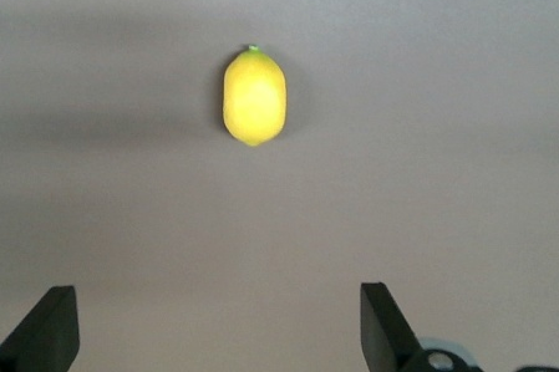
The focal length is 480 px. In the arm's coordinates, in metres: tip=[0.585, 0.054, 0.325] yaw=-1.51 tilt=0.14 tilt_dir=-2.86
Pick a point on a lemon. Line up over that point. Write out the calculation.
Lemon: at (255, 98)
Going straight down, the gripper lands at: (226, 104)
Gap right in the image ≈ 0.025 m
Gap up in the image ≈ 0.006 m
Image right, in the arm's axes = (cos(yaw), sin(yaw)) = (cos(-1.51), sin(-1.51)) = (0.061, -0.998)
Image up, in the arm's axes = (-sin(yaw), cos(yaw)) = (0.998, 0.061)
Move = gap right * image right + gap up * image up = 0.025 * (0.061, -0.998) + 0.006 * (0.998, 0.061) = (0.008, -0.025) m
Target = tip + move = (0.585, 0.054) + (0.008, -0.025) = (0.593, 0.029) m
Distance to move = sqrt(0.008^2 + (-0.025)^2) = 0.026 m
Already lined up (within 0.02 m)? 0.026 >= 0.02, so no
